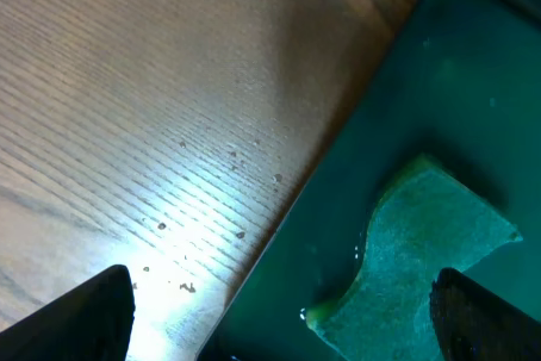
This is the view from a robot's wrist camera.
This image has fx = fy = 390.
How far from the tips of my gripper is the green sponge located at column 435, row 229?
about 13.5 cm
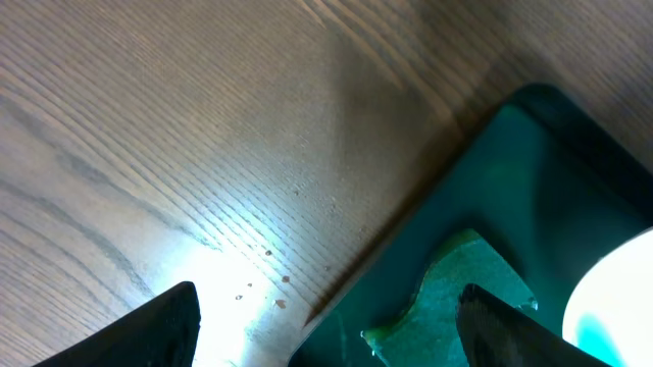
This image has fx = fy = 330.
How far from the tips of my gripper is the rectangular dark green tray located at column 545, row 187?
about 23.7 cm
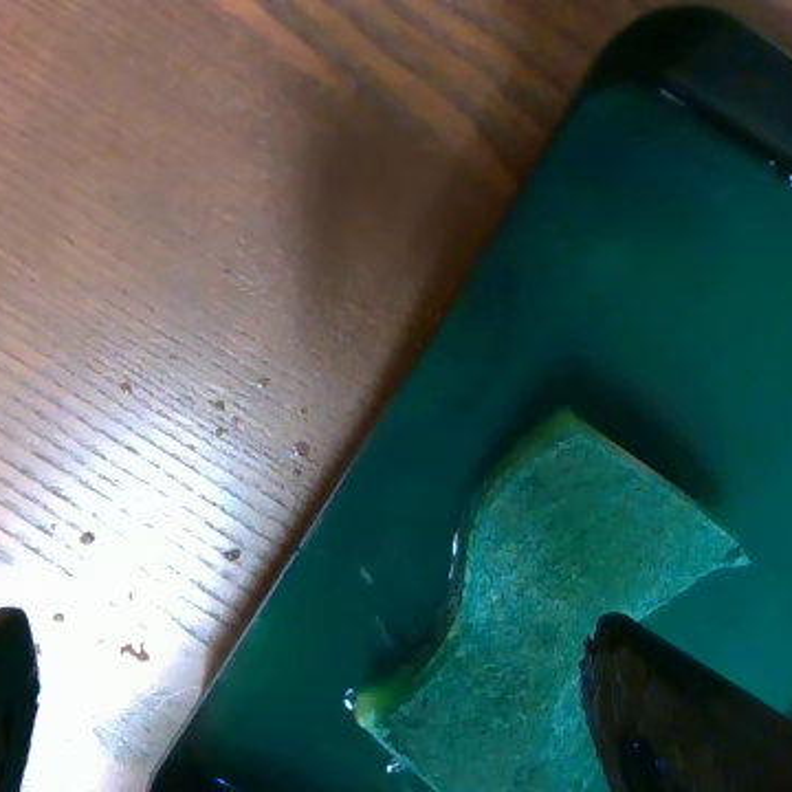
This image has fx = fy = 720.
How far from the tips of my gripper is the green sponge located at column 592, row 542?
about 13.7 cm
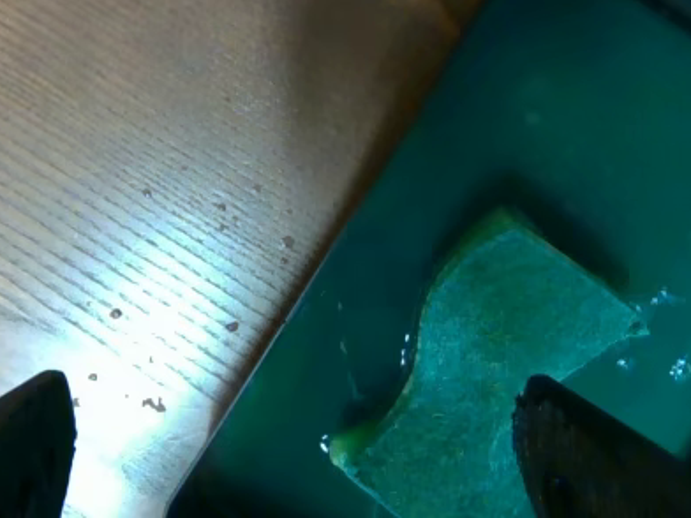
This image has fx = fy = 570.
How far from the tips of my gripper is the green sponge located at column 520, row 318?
about 13.5 cm
